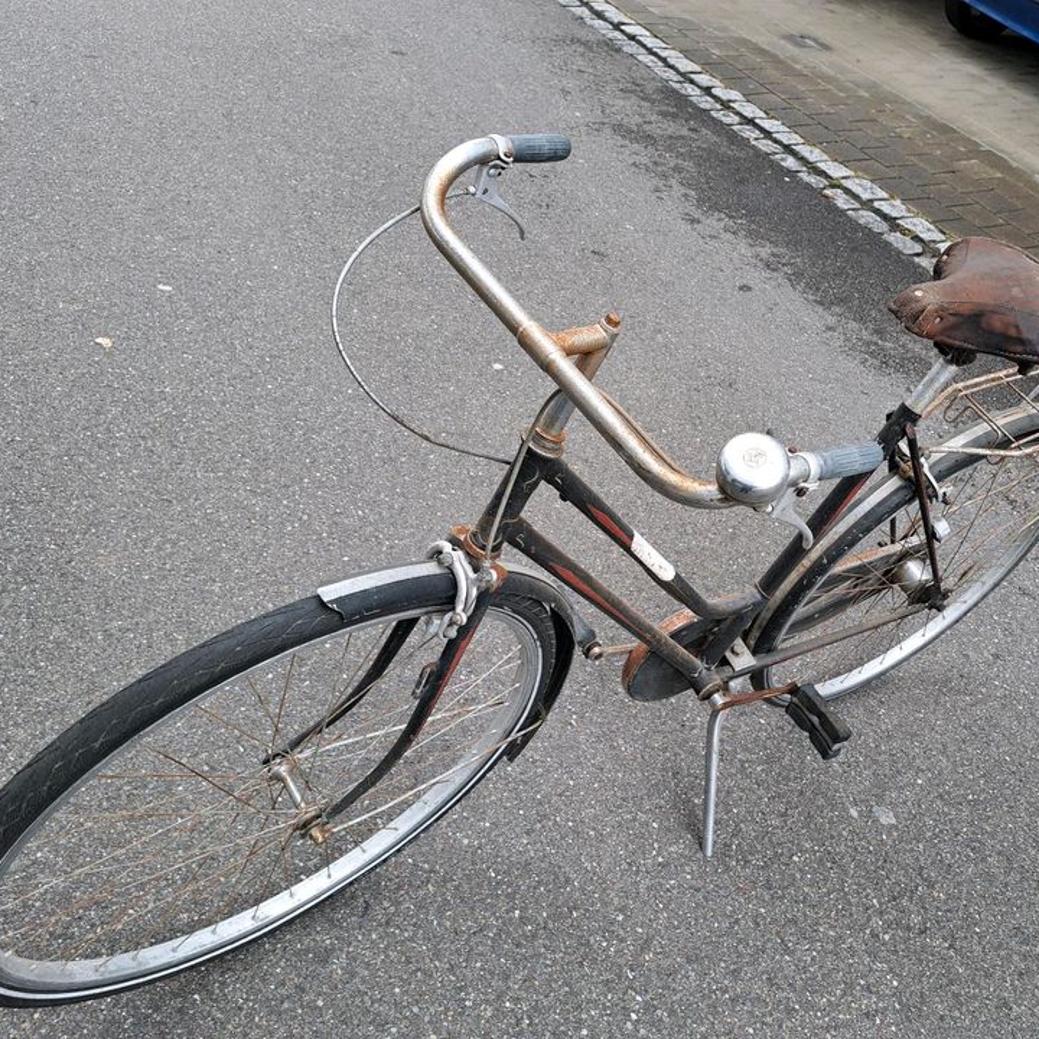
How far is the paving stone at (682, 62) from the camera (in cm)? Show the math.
Endpoints: (665, 53), (696, 74)
True size ≈ 24.1 cm
Size in the image = √((696 − 665)² + (74 − 53)²) = 37 px
Focal length ≈ 1020 px
Distance from the camera = focal length × true size / size in the image = 1020 × 24.1 / 37 = 664.4 cm
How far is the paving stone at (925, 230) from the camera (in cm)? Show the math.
Endpoints: (900, 218), (944, 246)
True size ≈ 27.5 cm
Size in the image = √((944 − 900)² + (246 − 218)²) = 52 px
Distance from the camera = focal length × true size / size in the image = 1020 × 27.5 / 52 = 539.4 cm
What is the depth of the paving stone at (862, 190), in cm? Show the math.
Endpoints: (841, 183), (889, 197)
True size ≈ 27.0 cm
Size in the image = √((889 − 841)² + (197 − 183)²) = 50 px
Distance from the camera = focal length × true size / size in the image = 1020 × 27.0 / 50 = 550.8 cm
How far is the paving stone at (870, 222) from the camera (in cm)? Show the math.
Endpoints: (848, 209), (888, 230)
True size ≈ 23.8 cm
Size in the image = √((888 − 848)² + (230 − 209)²) = 45 px
Distance from the camera = focal length × true size / size in the image = 1020 × 23.8 / 45 = 539.5 cm
